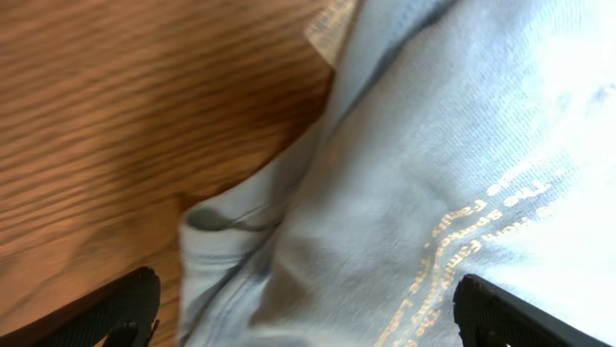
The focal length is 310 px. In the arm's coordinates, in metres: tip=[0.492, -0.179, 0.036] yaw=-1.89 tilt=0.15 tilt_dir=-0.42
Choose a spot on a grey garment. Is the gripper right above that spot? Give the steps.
Grey garment: at (444, 182)
Spot straight below the gripper: (305, 252)
Gap right in the image: about 0.048 m
Gap up in the image: about 0.025 m
Image right, in the arm's axes = (cos(yaw), sin(yaw)) = (cos(-1.89), sin(-1.89)) = (-0.314, -0.949)
Image up, in the arm's axes = (-sin(yaw), cos(yaw)) = (0.949, -0.314)
Move = gap right * image right + gap up * image up = 0.048 * (-0.314, -0.949) + 0.025 * (0.949, -0.314) = (0.009, -0.053) m
Target = tip + move = (0.492, -0.179) + (0.009, -0.053) = (0.501, -0.232) m
Distance to move = sqrt(0.009^2 + (-0.053)^2) = 0.054 m
Lined up (within 0.02 m)? 0.054 >= 0.02, so no
